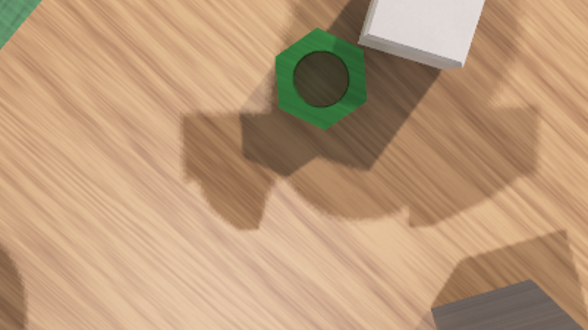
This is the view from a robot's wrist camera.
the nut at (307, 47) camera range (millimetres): 210
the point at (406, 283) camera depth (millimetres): 237
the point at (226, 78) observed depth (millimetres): 230
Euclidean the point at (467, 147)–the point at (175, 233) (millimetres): 122
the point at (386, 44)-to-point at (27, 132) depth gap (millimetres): 43
